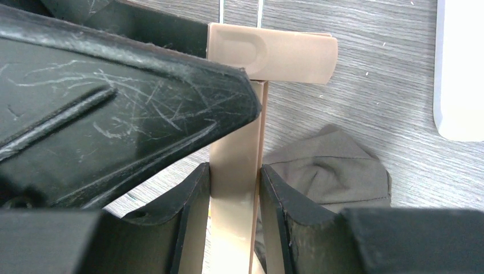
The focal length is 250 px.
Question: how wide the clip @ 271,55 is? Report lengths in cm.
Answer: 2.1 centimeters.

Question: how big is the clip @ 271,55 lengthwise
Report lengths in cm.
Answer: 5.7 centimeters.

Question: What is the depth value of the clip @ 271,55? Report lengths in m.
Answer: 0.107 meters.

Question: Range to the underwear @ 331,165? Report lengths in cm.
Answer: 21.2 centimeters.

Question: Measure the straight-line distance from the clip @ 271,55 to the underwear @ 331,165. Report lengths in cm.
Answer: 13.7 centimeters.

